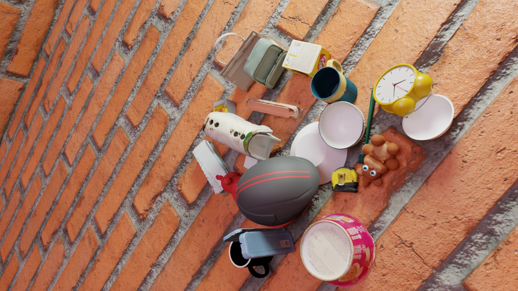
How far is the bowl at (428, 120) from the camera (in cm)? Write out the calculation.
Edge pixels: (403, 117), (453, 117)
Real size ≈ 11.0 cm
Size in pixels = 453 - 403 = 50 px
Focal length ≈ 370 px
Depth = focal length × real size / size in pixels = 370 × 11.0 / 50 = 81.4 cm
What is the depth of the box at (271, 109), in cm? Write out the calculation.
Edge pixels: (246, 103), (301, 113)
Real size ≈ 16.8 cm
Size in pixels = √((301 - 246)² + (113 - 103)²) = 56 px
Depth = focal length × real size / size in pixels = 370 × 16.8 / 56 = 111.0 cm
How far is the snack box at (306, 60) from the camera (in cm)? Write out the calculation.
Edge pixels: (287, 51), (325, 66)
Real size ≈ 11.4 cm
Size in pixels = √((325 - 287)² + (66 - 51)²) = 41 px
Depth = focal length × real size / size in pixels = 370 × 11.4 / 41 = 102.9 cm
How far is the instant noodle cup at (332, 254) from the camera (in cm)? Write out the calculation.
Edge pixels: (299, 249), (375, 249)
Real size ≈ 18.1 cm
Size in pixels = 375 - 299 = 76 px
Depth = focal length × real size / size in pixels = 370 × 18.1 / 76 = 88.1 cm
